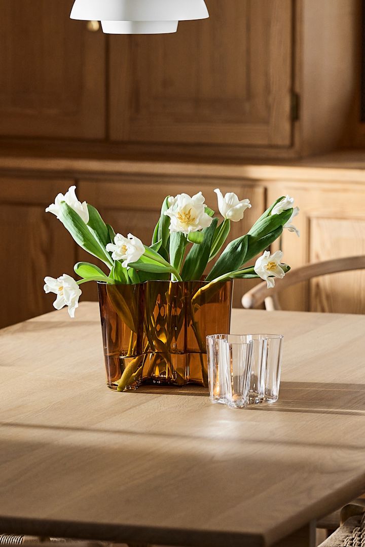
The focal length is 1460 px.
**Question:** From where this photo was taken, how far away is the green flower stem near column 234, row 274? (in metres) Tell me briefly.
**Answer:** 2.16 m.

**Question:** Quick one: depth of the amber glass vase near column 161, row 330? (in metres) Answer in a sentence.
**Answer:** It's 2.15 m away.

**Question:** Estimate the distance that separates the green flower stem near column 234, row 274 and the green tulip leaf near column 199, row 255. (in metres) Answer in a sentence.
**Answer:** The distance is about 0.06 m.

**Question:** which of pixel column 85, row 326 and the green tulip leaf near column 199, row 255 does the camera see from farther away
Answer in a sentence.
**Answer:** Pixel column 85, row 326 is further away.

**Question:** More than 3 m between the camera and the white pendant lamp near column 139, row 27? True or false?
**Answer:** false

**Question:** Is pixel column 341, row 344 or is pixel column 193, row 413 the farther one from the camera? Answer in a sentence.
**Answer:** Pixel column 341, row 344 is further.

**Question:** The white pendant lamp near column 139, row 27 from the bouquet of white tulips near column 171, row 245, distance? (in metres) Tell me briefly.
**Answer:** Around 0.33 m, point to point.

